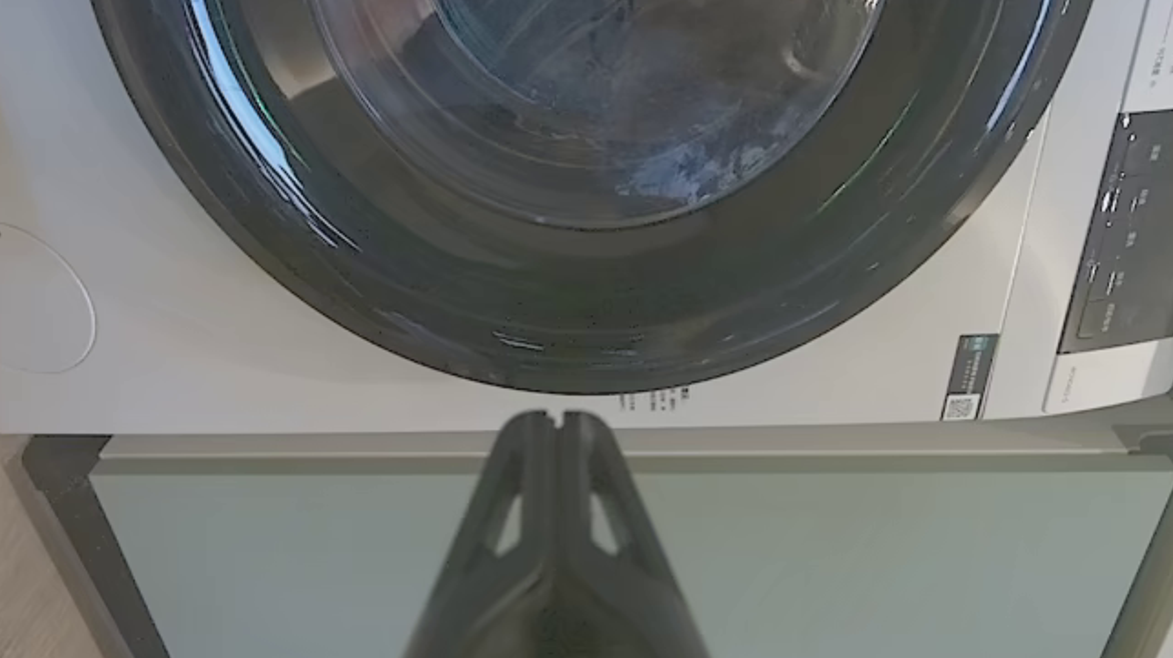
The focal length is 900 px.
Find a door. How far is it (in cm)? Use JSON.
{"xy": [586, 303], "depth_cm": 50.2}
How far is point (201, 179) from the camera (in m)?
0.468
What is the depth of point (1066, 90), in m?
0.448
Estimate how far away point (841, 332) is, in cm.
52.9
